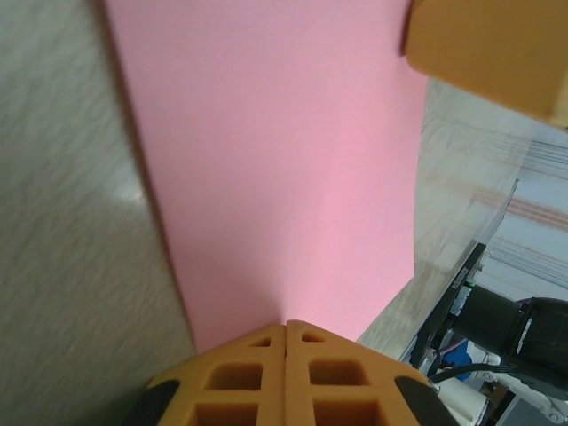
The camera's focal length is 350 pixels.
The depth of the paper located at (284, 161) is 2.7 inches.
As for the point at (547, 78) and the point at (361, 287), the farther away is the point at (361, 287).
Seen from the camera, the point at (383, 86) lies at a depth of 3.6 inches.
